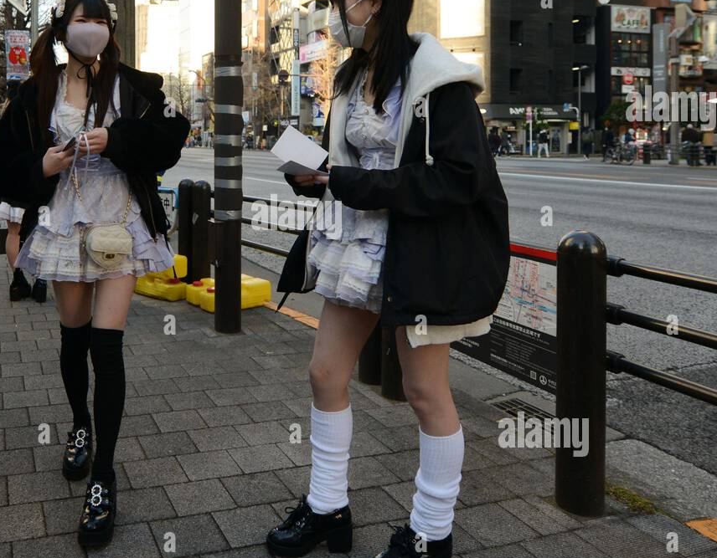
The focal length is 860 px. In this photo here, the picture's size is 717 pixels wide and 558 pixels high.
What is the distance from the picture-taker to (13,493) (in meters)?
3.39

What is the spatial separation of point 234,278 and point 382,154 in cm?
367

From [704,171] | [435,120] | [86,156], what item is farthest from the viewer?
[704,171]

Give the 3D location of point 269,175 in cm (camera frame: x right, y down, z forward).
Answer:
(-298, -346, 2836)

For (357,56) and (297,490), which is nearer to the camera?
(357,56)

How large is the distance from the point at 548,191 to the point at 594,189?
128cm

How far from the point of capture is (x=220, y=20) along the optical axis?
6230mm

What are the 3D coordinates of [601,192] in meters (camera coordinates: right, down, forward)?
(5.44, -1.95, 19.68)

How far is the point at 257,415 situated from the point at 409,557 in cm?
183

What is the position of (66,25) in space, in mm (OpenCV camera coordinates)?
(-1087, -946, 3106)

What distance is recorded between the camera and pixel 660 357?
6029 mm

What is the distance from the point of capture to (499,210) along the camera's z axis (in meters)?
2.62

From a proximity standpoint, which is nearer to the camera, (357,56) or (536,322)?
(357,56)

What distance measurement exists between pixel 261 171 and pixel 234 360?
25693 millimetres

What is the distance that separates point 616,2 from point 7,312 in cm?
7864

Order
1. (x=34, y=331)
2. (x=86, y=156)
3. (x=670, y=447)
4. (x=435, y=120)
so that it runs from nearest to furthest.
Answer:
(x=435, y=120), (x=86, y=156), (x=670, y=447), (x=34, y=331)

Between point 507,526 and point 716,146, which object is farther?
point 716,146

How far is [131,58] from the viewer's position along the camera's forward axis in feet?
28.9

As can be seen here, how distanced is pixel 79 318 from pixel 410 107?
1676mm

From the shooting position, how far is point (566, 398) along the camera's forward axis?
133 inches

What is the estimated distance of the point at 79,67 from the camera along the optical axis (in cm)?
327

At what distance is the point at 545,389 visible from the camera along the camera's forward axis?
14.9 ft

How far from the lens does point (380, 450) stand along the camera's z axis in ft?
13.1
